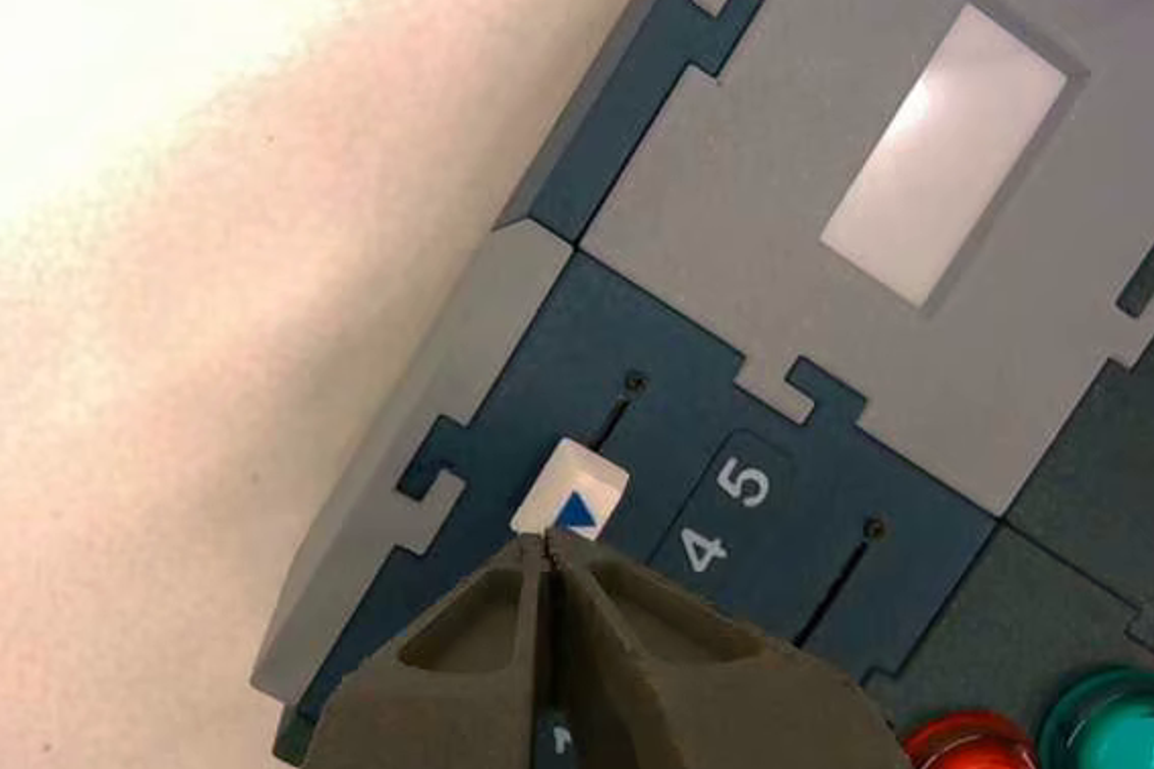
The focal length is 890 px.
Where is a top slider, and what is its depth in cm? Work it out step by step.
Position in the image: (572, 493)
Endpoints: (536, 480), (606, 521)
Size in the image = sqrt((606 - 536)^2 + (521 - 480)^2) = 81 px
Physical size: about 1.4 cm
Distance = focal length * physical size / size in the image = 890 * 1.4 / 81 = 15.4 cm
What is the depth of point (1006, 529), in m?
0.170
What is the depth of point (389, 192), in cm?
23.2
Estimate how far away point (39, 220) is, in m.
0.225
